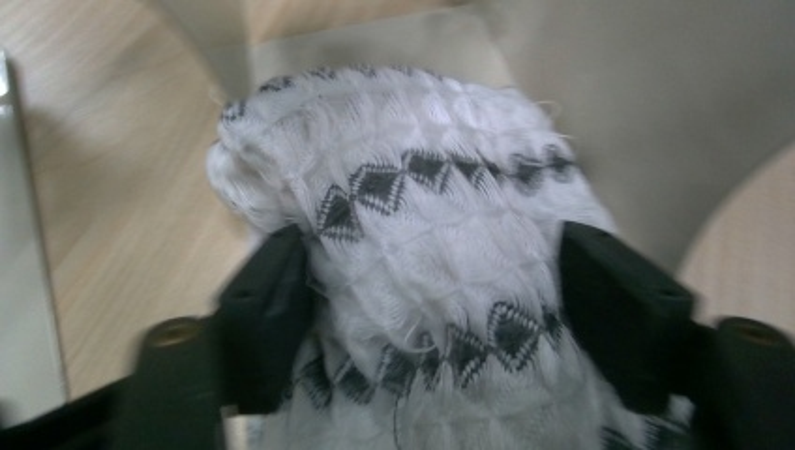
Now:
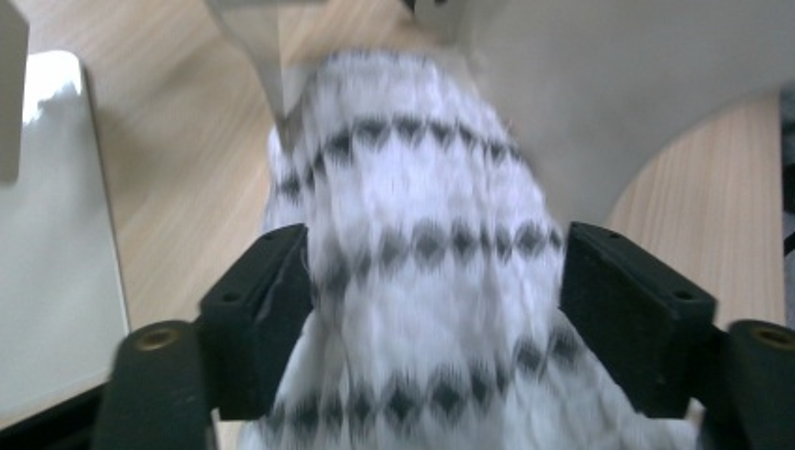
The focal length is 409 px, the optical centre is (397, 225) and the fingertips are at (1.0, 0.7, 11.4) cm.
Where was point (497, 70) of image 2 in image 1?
[531, 35]
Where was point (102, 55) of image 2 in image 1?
[32, 42]
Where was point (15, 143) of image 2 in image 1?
out of view
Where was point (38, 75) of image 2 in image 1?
out of view
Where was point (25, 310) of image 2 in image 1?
out of view
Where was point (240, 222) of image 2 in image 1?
[212, 247]
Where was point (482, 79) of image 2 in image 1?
[508, 42]
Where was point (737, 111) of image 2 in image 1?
out of view
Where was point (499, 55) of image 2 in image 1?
[532, 17]
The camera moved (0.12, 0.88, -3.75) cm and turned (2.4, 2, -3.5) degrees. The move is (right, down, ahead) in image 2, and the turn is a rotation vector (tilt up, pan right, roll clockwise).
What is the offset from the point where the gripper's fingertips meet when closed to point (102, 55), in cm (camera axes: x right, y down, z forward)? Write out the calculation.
Same point in image 1: (32, 42)
Lens distortion: small
Corrected for the turn = (32, 42) rotated by (-2.4, -2, 3.5) degrees = (25, 34)
Disparity in x = 25 − 102 = -77 px
Pixels from centre = 25 − 397 = -372 px
Depth = (focal length × move right − pixels from centre × move ahead) ÷ disparity = (409 × 0.12 − (-372) × (-3.75)) ÷ (-77) = (49.08 − 1395) ÷ (-77) = -1345.92 ÷ (-77) = 17.5 cm
Right of the camera ≈ -12.8 cm
Down from the camera ≈ -7.4 cm
Offset = (right, down, depth) − fingertips = (-12.8, -7.4, 17.5) − (1.0, 0.7, 11.4) = (-13.8, -8.1, 6.1) cm
Between the fingers? no
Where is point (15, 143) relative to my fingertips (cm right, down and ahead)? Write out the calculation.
Same point in image 1: out of view, so can't triangulate
Depth by eye ≈ 12.9 cm
Right of the camera ≈ -12.2 cm
Down from the camera ≈ -2.6 cm
Offset = (right, down, depth) − fingertips = (-12.2, -2.6, 12.9) − (1.0, 0.7, 11.4) = (-13.2, -3.3, 1.5) cm
Between the fingers? no
